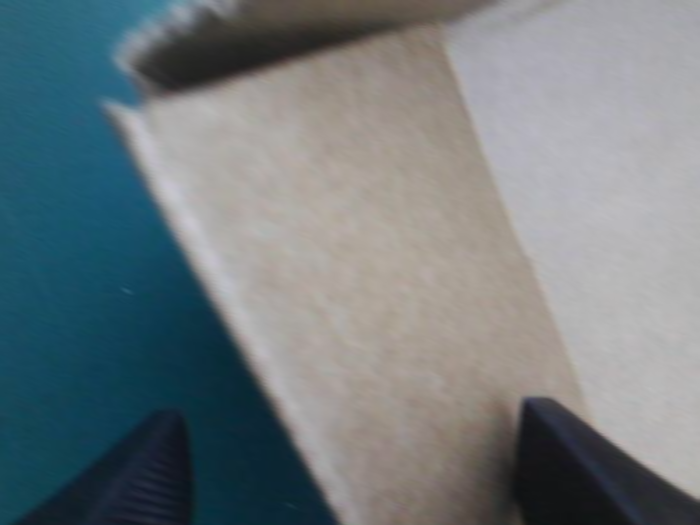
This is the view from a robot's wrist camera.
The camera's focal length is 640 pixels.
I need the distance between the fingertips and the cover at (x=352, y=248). Around 0.045 meters
